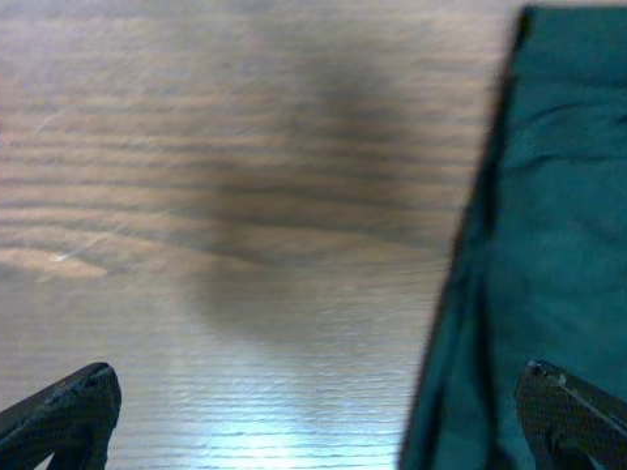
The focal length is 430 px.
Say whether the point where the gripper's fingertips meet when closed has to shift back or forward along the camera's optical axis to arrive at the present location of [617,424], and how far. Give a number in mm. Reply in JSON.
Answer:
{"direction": "back", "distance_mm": 31}

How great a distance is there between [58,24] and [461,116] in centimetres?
22.5

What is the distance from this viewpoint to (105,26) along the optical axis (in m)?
0.23

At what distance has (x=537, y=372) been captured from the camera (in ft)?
0.29

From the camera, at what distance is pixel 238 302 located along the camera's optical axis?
0.20 meters

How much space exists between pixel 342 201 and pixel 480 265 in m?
0.07

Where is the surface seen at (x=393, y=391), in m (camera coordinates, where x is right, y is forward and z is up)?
(0.037, 0.196, -0.072)

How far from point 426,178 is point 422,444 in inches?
4.97

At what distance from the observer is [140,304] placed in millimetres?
204

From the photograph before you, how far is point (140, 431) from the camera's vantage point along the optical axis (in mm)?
193

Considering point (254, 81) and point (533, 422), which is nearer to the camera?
point (533, 422)

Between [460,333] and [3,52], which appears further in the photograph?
[3,52]

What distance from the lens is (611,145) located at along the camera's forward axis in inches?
8.43

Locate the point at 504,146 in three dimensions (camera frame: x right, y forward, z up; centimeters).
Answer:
(9.8, 21.5, 4.5)

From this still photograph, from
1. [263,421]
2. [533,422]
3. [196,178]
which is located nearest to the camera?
[533,422]

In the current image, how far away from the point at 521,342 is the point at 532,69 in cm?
14.1

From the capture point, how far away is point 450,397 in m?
0.19

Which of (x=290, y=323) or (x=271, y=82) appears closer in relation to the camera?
(x=290, y=323)

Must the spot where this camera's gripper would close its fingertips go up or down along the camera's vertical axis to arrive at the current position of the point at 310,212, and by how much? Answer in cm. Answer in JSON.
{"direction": "up", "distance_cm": 4.5}

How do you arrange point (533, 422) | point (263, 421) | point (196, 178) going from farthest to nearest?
point (196, 178) > point (263, 421) > point (533, 422)

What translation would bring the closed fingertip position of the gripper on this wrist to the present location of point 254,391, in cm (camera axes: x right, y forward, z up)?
(-2.8, 10.1, -3.8)

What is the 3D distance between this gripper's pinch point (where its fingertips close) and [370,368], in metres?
0.11

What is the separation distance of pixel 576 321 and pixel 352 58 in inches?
6.86

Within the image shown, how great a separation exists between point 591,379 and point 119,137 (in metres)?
0.26

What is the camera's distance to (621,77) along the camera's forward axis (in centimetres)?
22.0

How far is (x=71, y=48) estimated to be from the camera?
0.756ft

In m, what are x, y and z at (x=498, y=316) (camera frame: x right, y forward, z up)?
(0.088, 0.199, -0.039)
